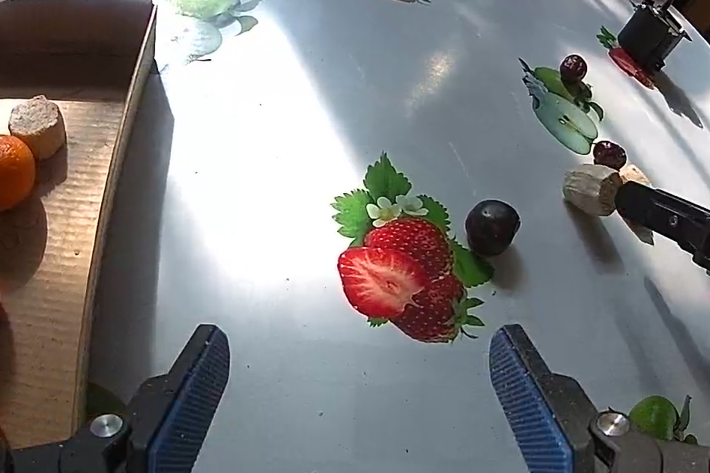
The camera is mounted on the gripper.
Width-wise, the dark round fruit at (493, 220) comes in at 0.9 inches.
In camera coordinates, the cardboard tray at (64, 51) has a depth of 8.2 inches.
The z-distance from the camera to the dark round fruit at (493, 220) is 8.1 inches.
